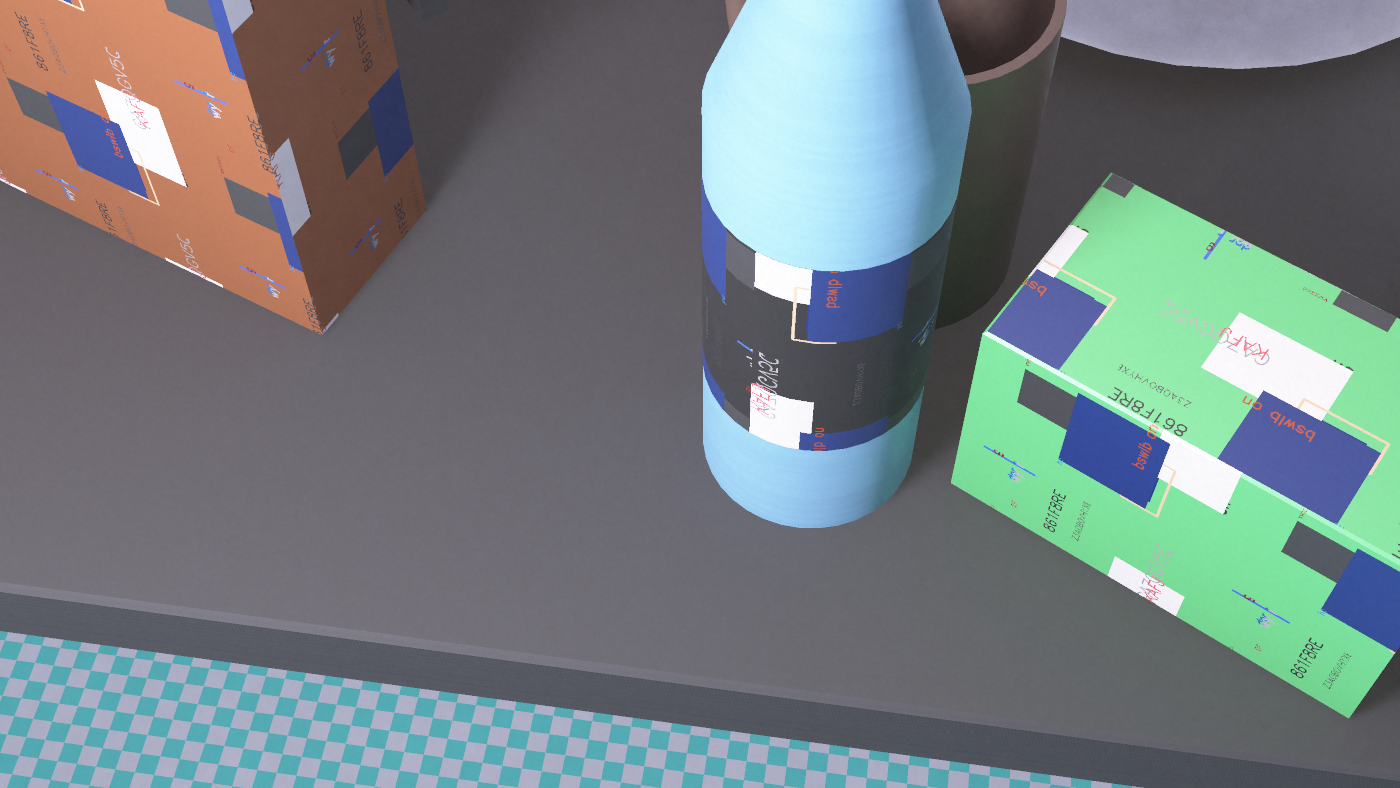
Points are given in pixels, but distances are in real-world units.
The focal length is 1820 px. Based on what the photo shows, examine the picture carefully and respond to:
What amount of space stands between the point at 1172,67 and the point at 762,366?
0.232 m

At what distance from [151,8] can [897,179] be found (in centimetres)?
19.3

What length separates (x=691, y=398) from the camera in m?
0.526

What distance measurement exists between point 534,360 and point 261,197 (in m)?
0.092

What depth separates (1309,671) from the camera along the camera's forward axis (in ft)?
1.525

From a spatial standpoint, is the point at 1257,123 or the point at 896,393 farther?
the point at 1257,123

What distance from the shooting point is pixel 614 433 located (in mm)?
520

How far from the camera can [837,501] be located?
0.491 m

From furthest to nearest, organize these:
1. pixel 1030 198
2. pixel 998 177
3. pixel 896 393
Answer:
pixel 1030 198 → pixel 998 177 → pixel 896 393

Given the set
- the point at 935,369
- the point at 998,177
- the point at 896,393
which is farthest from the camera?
the point at 935,369

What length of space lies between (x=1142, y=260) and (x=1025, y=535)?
0.086 m

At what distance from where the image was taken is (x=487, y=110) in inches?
23.22

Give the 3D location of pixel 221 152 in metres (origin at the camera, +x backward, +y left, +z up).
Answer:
(-0.484, 0.127, 0.064)

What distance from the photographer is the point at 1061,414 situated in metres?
0.453

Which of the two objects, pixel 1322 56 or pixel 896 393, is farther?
pixel 1322 56

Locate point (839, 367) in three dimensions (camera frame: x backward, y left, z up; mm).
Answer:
(-438, -34, 6)

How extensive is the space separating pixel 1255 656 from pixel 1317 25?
9.03 inches

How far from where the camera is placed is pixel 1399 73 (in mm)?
597

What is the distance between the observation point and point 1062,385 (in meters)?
0.445

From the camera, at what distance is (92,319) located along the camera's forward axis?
0.543m

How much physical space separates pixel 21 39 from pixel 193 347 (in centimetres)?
10.0

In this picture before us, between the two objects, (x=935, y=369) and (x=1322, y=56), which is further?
(x=1322, y=56)

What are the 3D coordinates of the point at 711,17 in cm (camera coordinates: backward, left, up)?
(-61.3, -0.4, 12.7)
